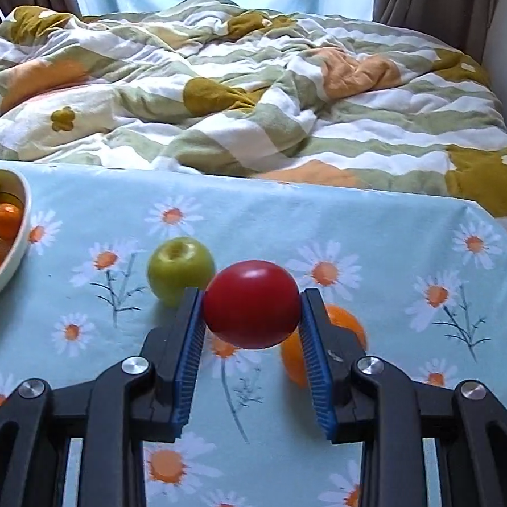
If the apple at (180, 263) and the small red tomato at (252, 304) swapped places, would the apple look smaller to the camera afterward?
No.
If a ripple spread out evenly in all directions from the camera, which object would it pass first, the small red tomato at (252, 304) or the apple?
The small red tomato.
